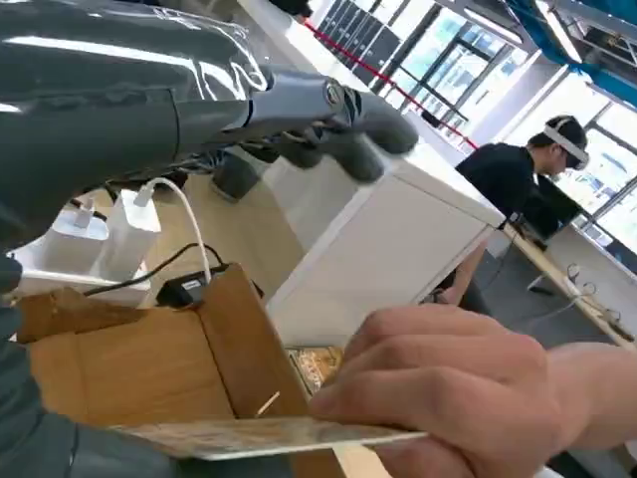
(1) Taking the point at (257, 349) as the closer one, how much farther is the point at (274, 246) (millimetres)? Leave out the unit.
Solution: 376
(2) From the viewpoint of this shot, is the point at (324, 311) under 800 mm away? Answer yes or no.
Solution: yes
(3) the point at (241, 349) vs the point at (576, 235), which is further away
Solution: point at (576, 235)
